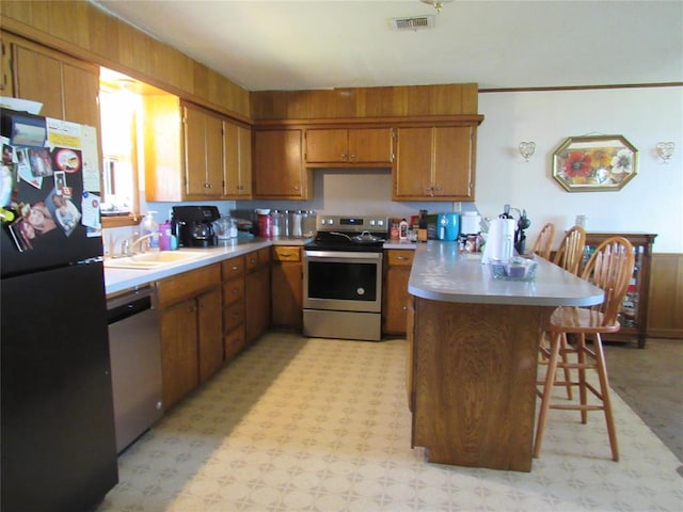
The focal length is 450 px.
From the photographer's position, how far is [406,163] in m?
4.25

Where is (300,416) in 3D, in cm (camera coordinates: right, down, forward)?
(-25, 97, 271)

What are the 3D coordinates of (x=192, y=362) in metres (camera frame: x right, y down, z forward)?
(-0.95, 0.68, 2.88)

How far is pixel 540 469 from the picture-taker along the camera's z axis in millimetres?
2189

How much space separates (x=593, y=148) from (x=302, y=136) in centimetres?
279

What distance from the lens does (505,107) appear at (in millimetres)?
4363

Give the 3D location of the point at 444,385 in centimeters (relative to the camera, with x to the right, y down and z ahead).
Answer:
(49, 62, 216)

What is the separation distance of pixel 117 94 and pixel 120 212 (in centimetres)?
82

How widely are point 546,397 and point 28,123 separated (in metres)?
2.47

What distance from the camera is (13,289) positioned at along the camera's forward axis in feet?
4.59

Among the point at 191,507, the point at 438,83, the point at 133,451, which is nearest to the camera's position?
the point at 191,507

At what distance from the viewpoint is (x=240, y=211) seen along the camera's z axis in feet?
15.9

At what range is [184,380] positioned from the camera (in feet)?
9.13

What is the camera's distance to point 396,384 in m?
3.18

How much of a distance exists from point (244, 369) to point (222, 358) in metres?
0.22

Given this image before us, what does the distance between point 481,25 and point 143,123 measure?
2406 mm

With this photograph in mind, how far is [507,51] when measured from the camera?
129 inches

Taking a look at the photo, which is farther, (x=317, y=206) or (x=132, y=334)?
(x=317, y=206)

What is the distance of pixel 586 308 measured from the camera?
2.79 meters

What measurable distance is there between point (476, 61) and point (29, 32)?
2.91 metres

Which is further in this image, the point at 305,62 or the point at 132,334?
the point at 305,62

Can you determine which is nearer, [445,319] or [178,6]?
[445,319]

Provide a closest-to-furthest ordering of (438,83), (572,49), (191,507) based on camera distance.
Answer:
(191,507), (572,49), (438,83)
